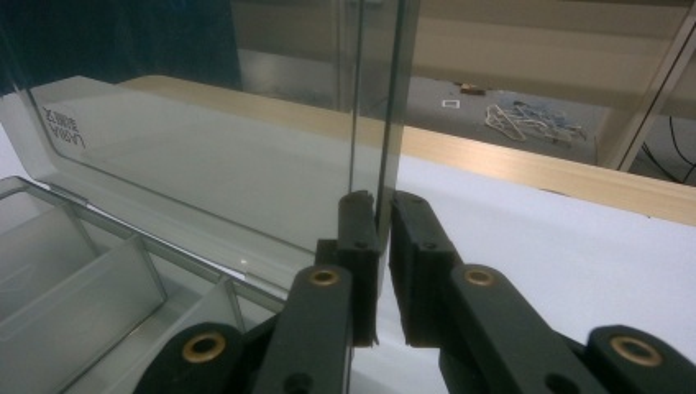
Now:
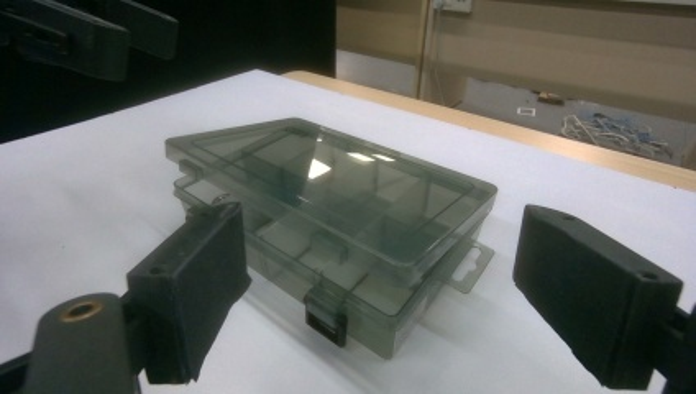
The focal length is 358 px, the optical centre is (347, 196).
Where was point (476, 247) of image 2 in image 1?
out of view
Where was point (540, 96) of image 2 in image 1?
[463, 87]
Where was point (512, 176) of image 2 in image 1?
hidden
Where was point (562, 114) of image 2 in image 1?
[484, 104]
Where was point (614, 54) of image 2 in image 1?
[527, 42]
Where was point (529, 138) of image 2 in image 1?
[442, 148]
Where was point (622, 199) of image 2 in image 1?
[578, 247]
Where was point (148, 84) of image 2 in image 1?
out of view
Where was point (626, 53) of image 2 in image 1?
[537, 40]
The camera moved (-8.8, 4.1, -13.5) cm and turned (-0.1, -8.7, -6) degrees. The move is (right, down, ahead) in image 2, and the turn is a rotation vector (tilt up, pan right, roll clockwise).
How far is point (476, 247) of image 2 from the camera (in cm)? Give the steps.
Same point in image 1: out of view, so can't triangulate
Depth by eye ~ 21.9 cm
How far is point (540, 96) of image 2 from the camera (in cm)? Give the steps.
Same point in image 1: (463, 87)
Lens distortion: small
Without the rotation = (463, 87) rotated by (0.1, 8.7, 6) degrees = (539, 96)
Disparity in x = 539 - 540 = -1 px, too small to triangulate
Depth by eye ~ 216.7 cm
